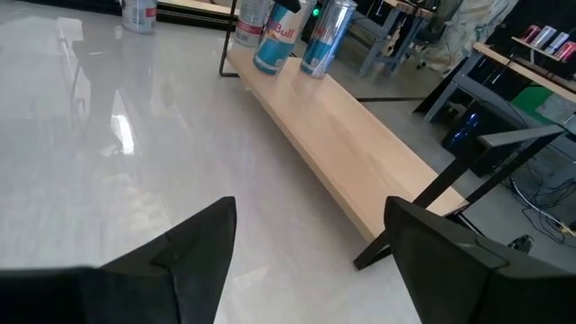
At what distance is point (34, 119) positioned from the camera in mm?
316

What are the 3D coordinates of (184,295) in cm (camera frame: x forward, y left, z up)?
(6.2, 2.2, -2.9)

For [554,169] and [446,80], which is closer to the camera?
[554,169]

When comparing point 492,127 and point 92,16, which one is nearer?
point 92,16

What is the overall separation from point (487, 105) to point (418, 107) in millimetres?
677

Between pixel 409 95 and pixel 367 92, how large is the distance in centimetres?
66.8

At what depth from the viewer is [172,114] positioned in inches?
15.73

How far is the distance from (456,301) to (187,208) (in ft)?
0.870

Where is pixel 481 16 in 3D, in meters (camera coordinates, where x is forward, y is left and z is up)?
(4.021, -2.701, 2.017)

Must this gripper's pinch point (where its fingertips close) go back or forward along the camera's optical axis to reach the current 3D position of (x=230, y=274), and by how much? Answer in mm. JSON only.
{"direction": "forward", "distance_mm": 149}

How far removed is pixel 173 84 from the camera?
0.459 m

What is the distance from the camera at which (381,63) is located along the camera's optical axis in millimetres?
3714

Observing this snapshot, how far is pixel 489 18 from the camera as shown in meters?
3.969

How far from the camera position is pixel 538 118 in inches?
97.17

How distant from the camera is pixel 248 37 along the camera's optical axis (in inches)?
25.55

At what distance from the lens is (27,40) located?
1.374ft

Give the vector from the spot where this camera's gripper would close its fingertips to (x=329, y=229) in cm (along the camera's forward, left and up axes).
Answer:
(22.7, -3.9, -5.9)

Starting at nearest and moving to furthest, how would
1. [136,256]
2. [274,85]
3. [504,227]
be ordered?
[136,256], [274,85], [504,227]

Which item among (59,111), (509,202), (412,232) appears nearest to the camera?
(412,232)

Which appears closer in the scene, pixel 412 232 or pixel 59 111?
pixel 412 232

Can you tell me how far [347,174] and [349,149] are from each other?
53mm

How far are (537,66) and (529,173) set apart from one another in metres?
0.856

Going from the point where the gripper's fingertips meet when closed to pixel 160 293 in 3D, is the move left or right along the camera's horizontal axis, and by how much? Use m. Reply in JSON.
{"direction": "left", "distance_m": 0.033}

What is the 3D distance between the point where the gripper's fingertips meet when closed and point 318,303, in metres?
0.191

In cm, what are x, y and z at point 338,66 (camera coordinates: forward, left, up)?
(331.7, -58.7, 108.9)

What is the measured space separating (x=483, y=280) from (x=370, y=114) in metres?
0.460

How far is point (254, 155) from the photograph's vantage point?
1.285 feet
